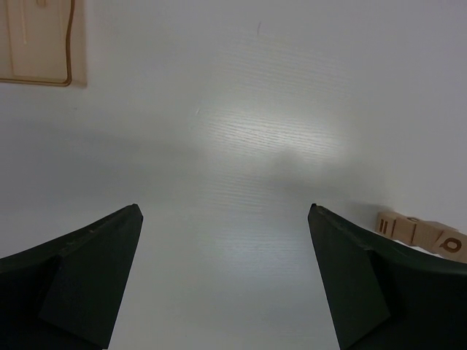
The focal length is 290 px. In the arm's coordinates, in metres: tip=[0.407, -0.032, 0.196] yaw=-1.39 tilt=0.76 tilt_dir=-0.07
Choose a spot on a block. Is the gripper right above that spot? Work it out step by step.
Block: at (404, 226)
Going straight down, the gripper lands at: (192, 170)
Error right in the picture ≈ 0.261 m
Error up in the picture ≈ -0.075 m
Picture right, in the arm's axes = (cos(yaw), sin(yaw)) = (cos(-1.39), sin(-1.39)) = (0.180, -0.984)
Picture up, in the arm's axes = (-sin(yaw), cos(yaw)) = (0.984, 0.180)
Move = error right × picture right + error up × picture up = 0.261 × (0.180, -0.984) + (-0.075) × (0.984, 0.180) = (-0.027, -0.270) m
Target = tip + move = (0.407, -0.032) + (-0.027, -0.270) = (0.380, -0.302) m
Length of the move = √((-0.027)² + (-0.270)²) = 0.271 m
Lined up (within 0.02 m)? 0.271 ≥ 0.02, so no
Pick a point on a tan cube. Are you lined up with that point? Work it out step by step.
Tan cube: at (387, 218)
Going straight down, the gripper lands at: (192, 170)
Error right in the picture ≈ 0.259 m
Error up in the picture ≈ -0.073 m
Picture right, in the arm's axes = (cos(yaw), sin(yaw)) = (cos(-1.39), sin(-1.39)) = (0.180, -0.984)
Picture up, in the arm's axes = (-sin(yaw), cos(yaw)) = (0.984, 0.180)
Move = error right × picture right + error up × picture up = 0.259 × (0.180, -0.984) + (-0.073) × (0.984, 0.180) = (-0.025, -0.268) m
Target = tip + move = (0.407, -0.032) + (-0.025, -0.268) = (0.382, -0.300) m
Length of the move = √((-0.025)² + (-0.268)²) = 0.269 m
Lined up (within 0.02 m)? 0.269 ≥ 0.02, so no
